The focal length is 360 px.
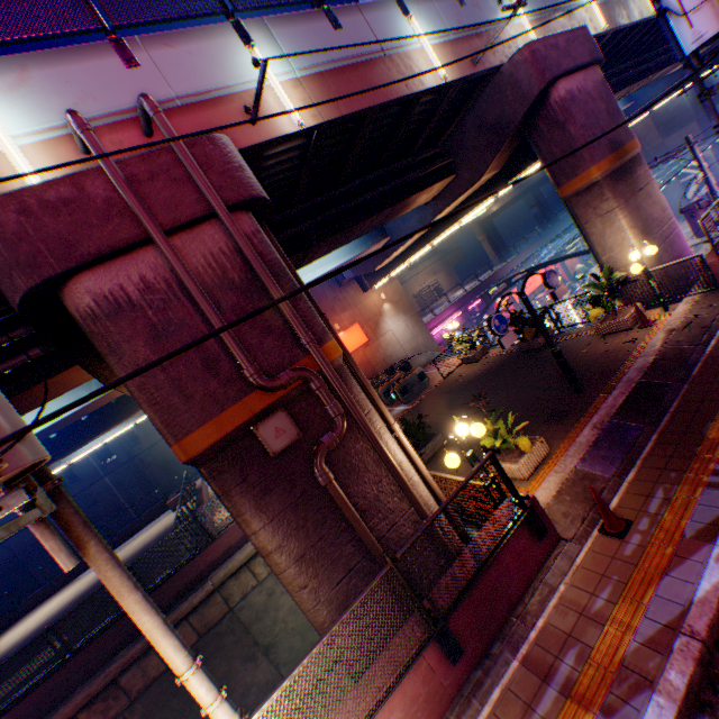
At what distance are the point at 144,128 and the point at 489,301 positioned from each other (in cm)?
3031

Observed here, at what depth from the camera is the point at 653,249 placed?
10.7m

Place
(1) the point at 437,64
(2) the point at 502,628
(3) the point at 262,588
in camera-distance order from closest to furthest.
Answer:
1. (2) the point at 502,628
2. (1) the point at 437,64
3. (3) the point at 262,588

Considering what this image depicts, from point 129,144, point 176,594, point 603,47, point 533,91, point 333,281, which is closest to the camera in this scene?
point 129,144

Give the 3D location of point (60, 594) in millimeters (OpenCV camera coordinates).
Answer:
(-21705, 17063, 26062)

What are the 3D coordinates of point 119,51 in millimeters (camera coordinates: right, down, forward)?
(-4399, -5656, 6594)

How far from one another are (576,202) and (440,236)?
781 cm

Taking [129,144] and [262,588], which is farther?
[262,588]

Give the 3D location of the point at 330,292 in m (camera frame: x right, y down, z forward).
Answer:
(-2.07, -4.83, 25.95)

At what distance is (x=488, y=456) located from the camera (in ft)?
18.5

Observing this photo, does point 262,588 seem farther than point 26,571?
No

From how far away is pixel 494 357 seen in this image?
16578mm

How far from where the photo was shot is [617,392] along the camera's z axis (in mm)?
8703

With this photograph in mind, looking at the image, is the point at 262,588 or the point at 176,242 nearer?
the point at 176,242

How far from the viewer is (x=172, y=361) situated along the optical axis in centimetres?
552

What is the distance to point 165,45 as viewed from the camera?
699 cm

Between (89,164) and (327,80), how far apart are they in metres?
5.57

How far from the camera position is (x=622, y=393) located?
854cm

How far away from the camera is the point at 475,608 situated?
536cm

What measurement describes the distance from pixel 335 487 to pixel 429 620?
224 centimetres

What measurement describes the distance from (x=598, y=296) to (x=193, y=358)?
38.4 feet

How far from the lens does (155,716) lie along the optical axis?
11867 millimetres

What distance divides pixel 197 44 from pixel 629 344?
1309cm
